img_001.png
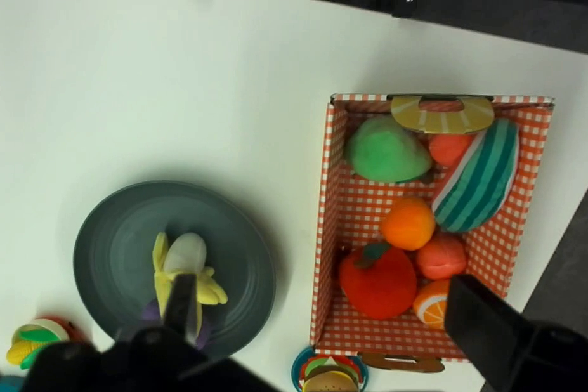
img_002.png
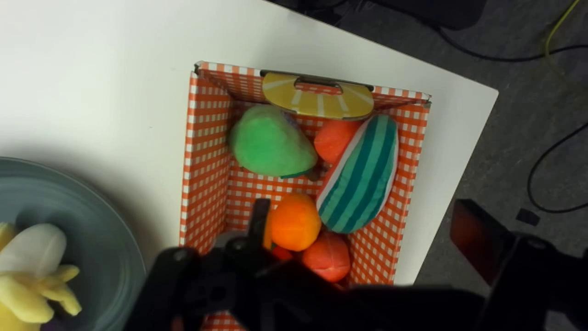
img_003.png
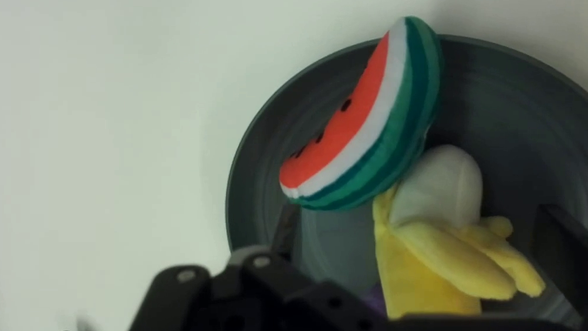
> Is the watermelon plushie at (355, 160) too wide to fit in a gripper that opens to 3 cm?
yes
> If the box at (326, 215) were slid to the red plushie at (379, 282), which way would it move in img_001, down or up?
down
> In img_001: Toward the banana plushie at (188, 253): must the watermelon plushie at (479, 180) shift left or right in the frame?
left
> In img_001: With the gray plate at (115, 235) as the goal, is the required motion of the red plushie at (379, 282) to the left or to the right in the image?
left
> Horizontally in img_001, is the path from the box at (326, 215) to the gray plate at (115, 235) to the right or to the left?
left
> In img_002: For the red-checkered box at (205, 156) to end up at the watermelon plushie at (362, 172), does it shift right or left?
right
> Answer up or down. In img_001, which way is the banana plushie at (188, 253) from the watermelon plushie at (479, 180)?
down
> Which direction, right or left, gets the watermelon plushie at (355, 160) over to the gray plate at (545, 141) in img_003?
right
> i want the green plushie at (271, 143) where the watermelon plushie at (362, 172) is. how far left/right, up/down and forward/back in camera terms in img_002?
7.4 cm right; 2.4 cm down; 2.1 cm back
